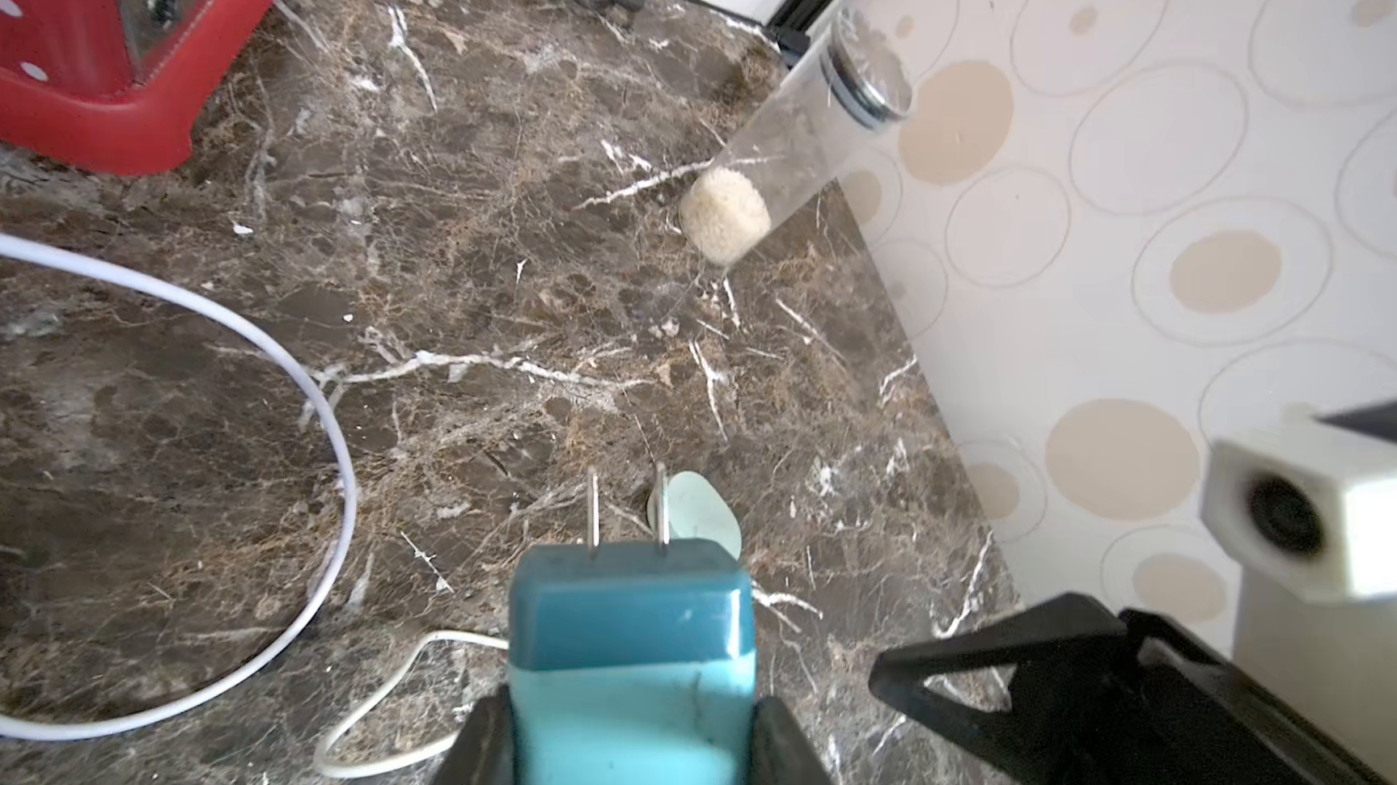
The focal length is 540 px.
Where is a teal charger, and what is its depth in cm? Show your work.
Pixel: (629, 618)
Endpoints: (512, 707), (754, 696)
Apparent size = √((754 - 512)² + (707 - 696)²) = 242 px
Actual size ≈ 3.9 cm
Depth = focal length · actual size / apparent size = 540 · 3.9 / 242 = 8.7 cm
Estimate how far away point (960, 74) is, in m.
0.534
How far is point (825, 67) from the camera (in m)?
0.311
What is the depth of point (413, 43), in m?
0.337
